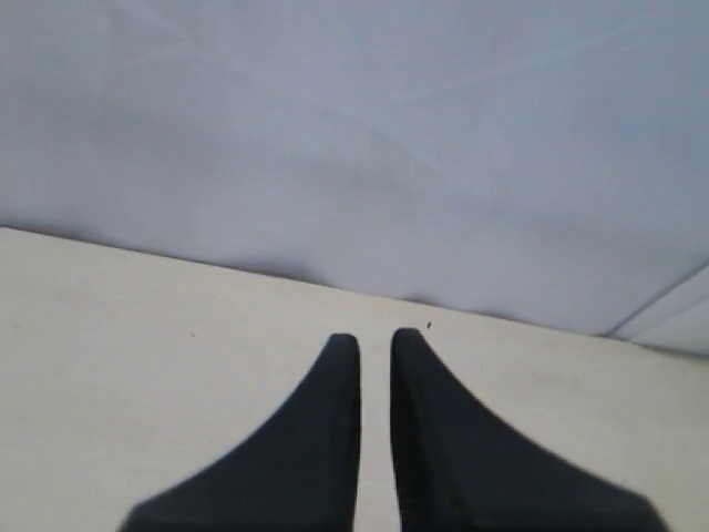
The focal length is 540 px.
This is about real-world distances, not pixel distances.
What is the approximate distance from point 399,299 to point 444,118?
0.582 feet

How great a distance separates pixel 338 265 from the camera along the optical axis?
1.445 feet

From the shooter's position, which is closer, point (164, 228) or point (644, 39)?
point (644, 39)

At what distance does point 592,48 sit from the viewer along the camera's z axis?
30.9 cm

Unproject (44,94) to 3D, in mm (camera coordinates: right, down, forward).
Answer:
(-179, -86, 319)

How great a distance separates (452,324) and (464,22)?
0.831ft

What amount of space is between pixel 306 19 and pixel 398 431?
248 mm

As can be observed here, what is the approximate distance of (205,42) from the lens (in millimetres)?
299

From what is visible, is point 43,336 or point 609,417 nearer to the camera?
point 43,336

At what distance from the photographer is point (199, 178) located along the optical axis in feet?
1.213

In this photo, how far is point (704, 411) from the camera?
0.496 m

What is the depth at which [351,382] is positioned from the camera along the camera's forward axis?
91 mm

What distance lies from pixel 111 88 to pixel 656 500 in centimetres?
47.0

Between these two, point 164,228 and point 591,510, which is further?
point 164,228

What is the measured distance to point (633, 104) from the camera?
1.106 ft

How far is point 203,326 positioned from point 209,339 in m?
0.011

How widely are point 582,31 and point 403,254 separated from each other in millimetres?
200

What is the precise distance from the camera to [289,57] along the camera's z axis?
1.006 feet

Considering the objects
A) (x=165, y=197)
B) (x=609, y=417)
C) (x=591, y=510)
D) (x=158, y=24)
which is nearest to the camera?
(x=591, y=510)

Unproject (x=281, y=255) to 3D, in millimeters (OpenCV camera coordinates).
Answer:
(-56, 10, 429)

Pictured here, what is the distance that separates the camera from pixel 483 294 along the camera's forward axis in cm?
47.6

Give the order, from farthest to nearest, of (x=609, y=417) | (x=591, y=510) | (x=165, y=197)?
(x=609, y=417) → (x=165, y=197) → (x=591, y=510)

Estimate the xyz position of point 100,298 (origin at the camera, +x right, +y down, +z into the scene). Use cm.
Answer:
(-17.1, 3.7, 37.1)
